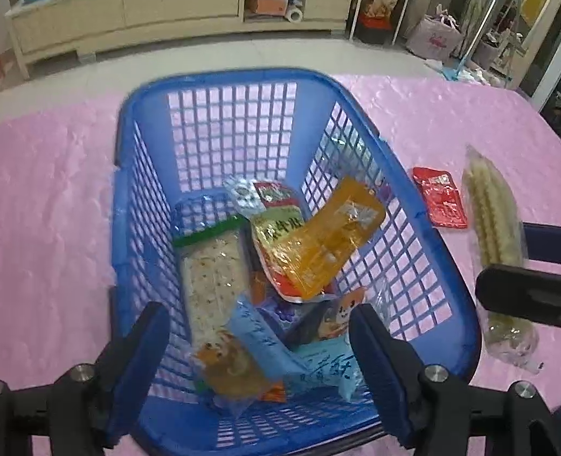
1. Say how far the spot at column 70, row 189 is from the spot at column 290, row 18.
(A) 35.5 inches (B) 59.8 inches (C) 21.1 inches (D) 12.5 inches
B
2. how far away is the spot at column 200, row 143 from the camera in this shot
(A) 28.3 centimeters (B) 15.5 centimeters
A
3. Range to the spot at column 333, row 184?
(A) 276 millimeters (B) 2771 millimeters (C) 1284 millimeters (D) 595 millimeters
A
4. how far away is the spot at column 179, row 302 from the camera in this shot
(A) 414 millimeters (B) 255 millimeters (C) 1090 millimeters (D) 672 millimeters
B
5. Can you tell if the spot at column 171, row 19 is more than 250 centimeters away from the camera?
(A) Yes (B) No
B
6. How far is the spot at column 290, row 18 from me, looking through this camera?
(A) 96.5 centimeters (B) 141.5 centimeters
B
